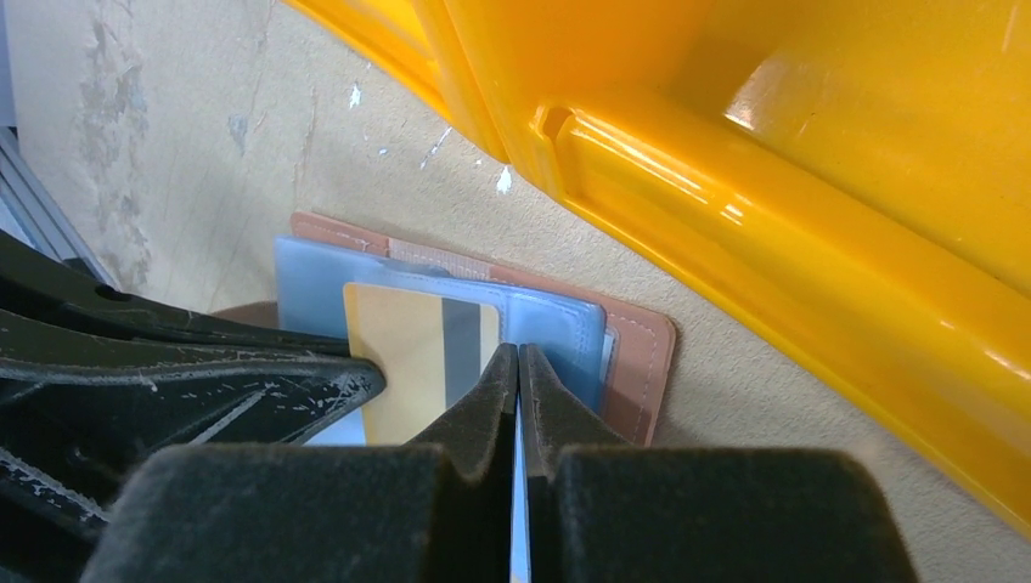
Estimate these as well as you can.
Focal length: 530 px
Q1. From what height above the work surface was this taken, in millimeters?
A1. 123

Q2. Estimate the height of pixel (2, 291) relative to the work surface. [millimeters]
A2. 96

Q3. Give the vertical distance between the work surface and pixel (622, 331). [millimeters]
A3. 0

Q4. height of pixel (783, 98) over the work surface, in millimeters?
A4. 0

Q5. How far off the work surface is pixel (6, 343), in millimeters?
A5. 101

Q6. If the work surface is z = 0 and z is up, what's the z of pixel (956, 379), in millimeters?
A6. 43

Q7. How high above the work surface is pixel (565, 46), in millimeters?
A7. 48

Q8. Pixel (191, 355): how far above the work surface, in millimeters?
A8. 66

